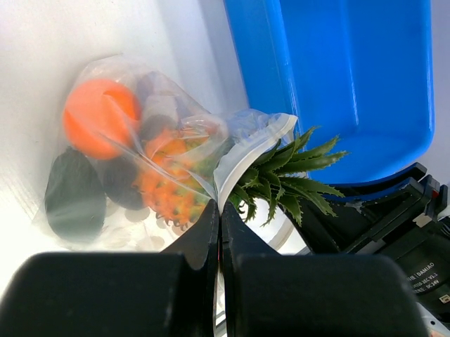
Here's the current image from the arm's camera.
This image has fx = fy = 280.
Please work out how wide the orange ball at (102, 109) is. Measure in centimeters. To grasp the orange ball at (102, 109), the gripper must open about 7.6 cm.
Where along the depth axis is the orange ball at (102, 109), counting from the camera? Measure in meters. Seen from the camera, the orange ball at (102, 109) lies at a depth of 0.311 m.
